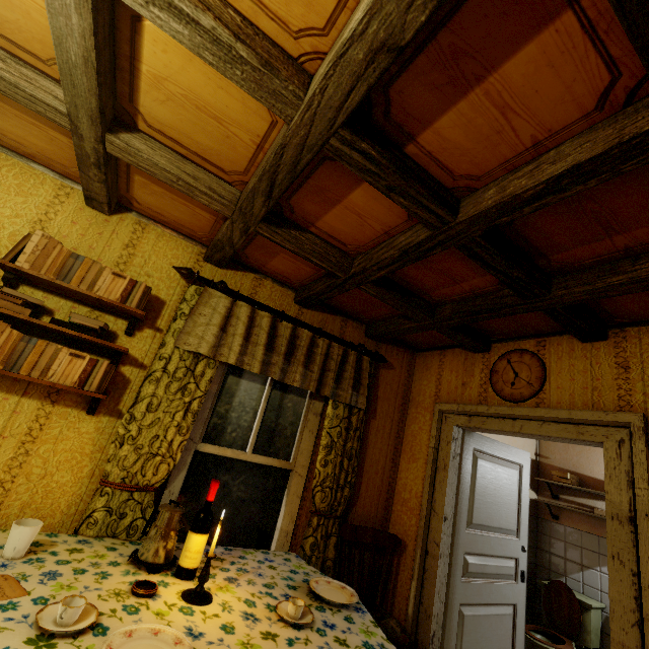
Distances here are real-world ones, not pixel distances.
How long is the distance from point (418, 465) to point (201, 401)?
213cm

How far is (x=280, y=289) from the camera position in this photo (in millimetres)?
2943

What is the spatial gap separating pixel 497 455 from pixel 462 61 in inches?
129

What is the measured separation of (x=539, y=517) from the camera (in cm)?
439

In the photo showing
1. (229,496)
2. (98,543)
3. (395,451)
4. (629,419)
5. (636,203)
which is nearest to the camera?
(636,203)

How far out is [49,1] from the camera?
41.8 inches

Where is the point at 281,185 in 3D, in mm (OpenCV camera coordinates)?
(-212, -685, 1594)

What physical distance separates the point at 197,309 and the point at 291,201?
3.43 ft

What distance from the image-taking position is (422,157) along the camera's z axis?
4.60ft

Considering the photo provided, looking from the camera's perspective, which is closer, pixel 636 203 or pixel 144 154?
pixel 636 203

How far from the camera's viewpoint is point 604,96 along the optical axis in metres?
1.04

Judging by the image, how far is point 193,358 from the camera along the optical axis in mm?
2318

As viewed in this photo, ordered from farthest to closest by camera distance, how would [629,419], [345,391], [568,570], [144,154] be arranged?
[568,570] > [345,391] > [629,419] > [144,154]

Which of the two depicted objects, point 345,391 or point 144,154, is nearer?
point 144,154

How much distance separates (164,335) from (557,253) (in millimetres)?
2547

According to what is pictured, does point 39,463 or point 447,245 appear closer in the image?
point 447,245

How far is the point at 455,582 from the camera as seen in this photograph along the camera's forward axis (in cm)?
263

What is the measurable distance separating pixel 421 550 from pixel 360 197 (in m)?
2.84

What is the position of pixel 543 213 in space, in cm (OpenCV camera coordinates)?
(102, -52, 152)

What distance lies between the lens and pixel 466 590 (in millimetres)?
2682

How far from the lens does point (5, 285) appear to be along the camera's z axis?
6.38 ft

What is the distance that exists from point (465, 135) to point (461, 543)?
3034 millimetres

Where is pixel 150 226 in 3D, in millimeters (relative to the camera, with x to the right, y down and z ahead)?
(-1316, -740, 2455)
